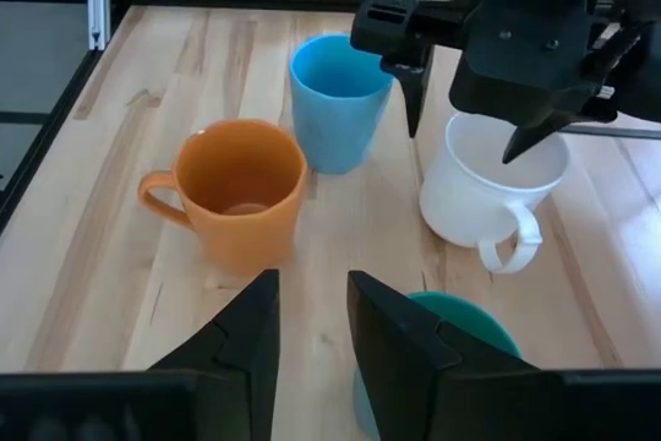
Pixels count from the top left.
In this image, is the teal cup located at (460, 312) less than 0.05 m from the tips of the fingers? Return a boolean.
false
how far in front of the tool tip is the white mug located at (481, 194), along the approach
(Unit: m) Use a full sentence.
To be level with the white mug located at (481, 194), the gripper must still advance 0.152 m.
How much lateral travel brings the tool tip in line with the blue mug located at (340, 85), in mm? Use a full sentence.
Measured sideways from the fingers, the position of the blue mug located at (340, 85) is 40 mm to the right.
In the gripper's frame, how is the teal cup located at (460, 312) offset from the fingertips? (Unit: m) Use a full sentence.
Measured from the fingertips in gripper coordinates, the teal cup located at (460, 312) lies 0.080 m to the right, 0.061 m down and 0.078 m forward.
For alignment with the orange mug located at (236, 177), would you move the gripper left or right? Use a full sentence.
To center on the orange mug located at (236, 177), the arm must translate left.
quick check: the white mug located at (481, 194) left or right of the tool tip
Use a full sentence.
To reach the white mug located at (481, 194), the hand has to go right.
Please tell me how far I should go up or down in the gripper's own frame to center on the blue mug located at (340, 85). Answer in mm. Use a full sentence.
In the gripper frame, the vertical correction needed to align with the blue mug located at (340, 85) is 44 mm up.
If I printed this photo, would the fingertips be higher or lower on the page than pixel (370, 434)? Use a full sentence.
In the photo, the fingertips appear higher than pixel (370, 434).
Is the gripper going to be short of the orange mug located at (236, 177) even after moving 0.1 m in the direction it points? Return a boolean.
true
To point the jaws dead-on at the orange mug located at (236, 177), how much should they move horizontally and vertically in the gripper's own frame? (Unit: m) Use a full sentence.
In the gripper's own frame, pointing the fingers straight at the orange mug located at (236, 177) calls for a shift of 0.049 m to the left and 0.021 m down.
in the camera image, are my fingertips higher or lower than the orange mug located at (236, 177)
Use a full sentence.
In the camera image, the fingertips appear lower than the orange mug located at (236, 177).
